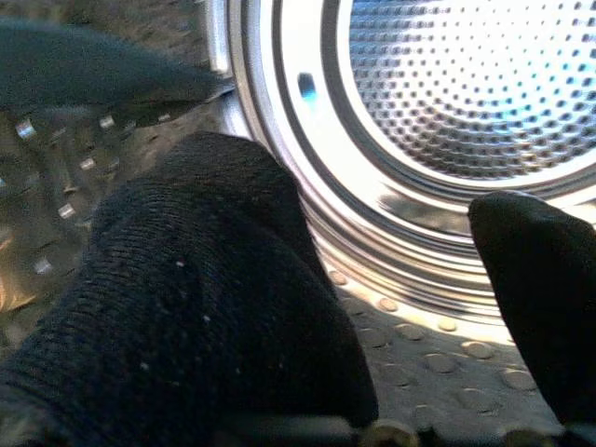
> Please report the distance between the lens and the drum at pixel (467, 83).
Approx. 41.0cm
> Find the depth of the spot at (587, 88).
Approx. 36.6cm
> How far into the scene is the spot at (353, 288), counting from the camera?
Approx. 42.8cm
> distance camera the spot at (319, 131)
Approx. 47.5cm
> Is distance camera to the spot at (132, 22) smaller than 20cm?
No
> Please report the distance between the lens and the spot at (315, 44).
Approx. 44.5cm
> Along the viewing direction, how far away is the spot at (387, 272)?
Approx. 43.0cm
